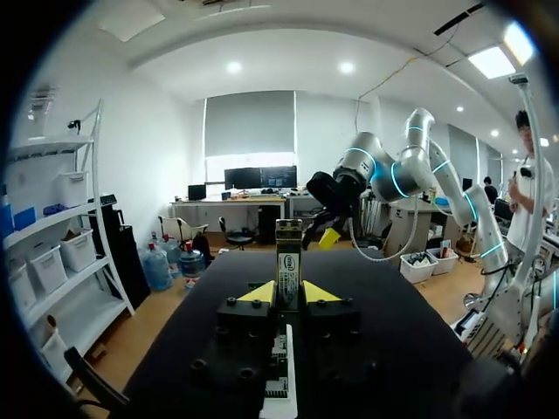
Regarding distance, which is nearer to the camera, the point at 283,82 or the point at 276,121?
the point at 283,82

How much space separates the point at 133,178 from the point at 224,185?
1632 millimetres

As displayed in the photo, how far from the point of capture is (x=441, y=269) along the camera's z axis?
5.043ft

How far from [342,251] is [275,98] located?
294.4 cm

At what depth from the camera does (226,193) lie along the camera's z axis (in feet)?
8.453

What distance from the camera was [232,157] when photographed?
2950 mm

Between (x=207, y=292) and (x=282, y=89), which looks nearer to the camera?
(x=207, y=292)

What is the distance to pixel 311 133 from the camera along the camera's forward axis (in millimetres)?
2888

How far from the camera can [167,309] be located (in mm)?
1197

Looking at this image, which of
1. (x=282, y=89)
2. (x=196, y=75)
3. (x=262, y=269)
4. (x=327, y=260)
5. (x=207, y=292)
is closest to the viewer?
(x=207, y=292)

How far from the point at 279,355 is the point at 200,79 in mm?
3032

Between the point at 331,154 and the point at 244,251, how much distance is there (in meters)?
2.641

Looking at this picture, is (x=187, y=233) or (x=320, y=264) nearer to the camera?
(x=320, y=264)

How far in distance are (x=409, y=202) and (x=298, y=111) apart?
2.272 metres

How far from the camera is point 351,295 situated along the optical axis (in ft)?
1.502

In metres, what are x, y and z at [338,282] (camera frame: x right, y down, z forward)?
(0.155, 0.214, 0.528)

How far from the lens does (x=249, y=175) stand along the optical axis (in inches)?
113.16

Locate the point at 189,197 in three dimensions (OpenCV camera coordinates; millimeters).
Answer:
(-1507, -243, 2529)

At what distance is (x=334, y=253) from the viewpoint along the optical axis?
0.730 m

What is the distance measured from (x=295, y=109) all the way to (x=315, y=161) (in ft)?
3.209

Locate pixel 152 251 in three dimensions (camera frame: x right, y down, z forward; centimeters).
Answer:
(-134.7, 38.0, 143.1)

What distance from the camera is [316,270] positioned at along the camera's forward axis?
2.002ft

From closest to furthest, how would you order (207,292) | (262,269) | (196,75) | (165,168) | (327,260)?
1. (207,292)
2. (262,269)
3. (327,260)
4. (196,75)
5. (165,168)
